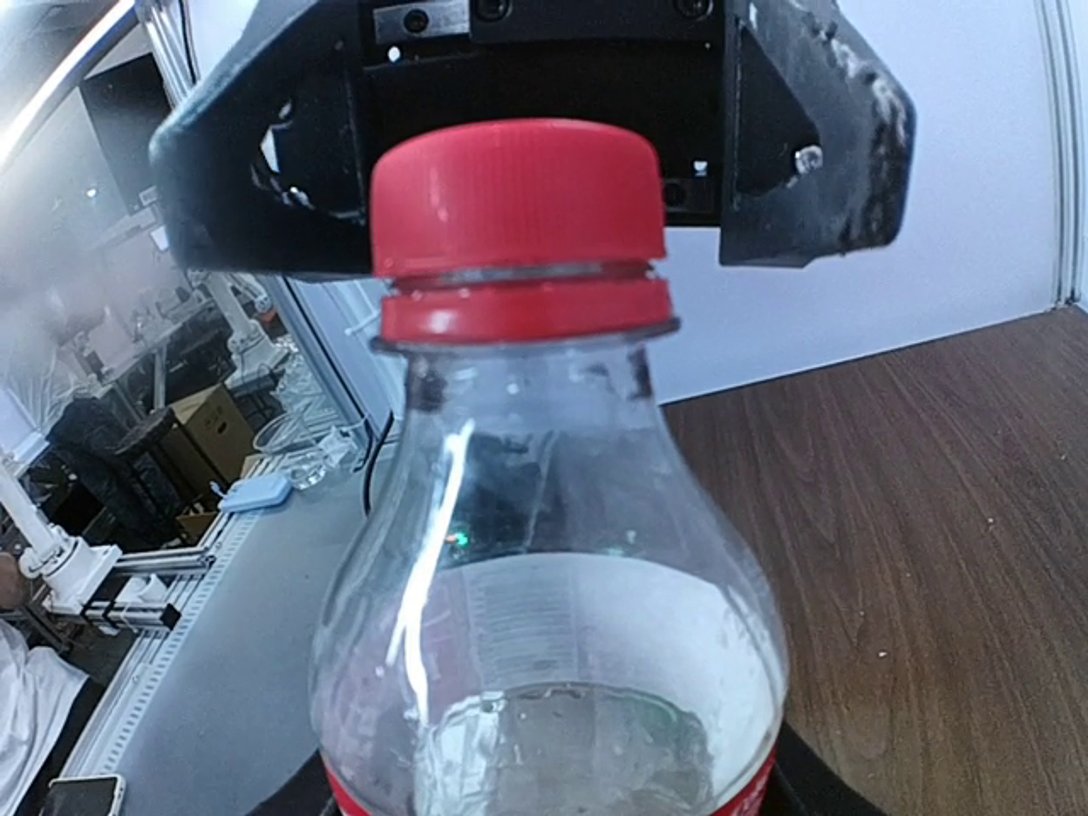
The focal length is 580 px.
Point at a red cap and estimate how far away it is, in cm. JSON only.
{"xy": [531, 191], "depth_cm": 5.2}
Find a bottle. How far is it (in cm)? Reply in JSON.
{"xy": [549, 638], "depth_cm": 5.2}
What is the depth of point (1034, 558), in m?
0.32
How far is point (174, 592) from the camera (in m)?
0.69
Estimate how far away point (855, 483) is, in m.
0.46
